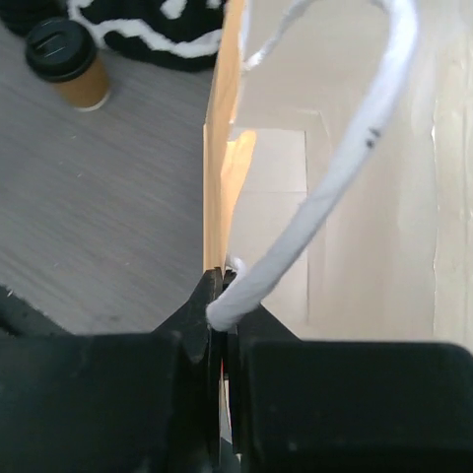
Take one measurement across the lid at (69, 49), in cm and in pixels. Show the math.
True span: about 8.1 cm
Endpoints: (26, 49), (96, 49)
Span in the image = 96 - 26 = 70 px
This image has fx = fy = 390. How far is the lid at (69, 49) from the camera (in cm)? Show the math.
Depth = focal length * true span / span in the image = 390 * 8.1 / 70 = 45.1 cm
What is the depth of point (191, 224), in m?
0.502
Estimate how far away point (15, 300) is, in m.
0.493
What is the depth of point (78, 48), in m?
0.455
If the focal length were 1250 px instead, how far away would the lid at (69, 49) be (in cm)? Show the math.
Depth = focal length * true span / span in the image = 1250 * 8.1 / 70 = 144.6 cm
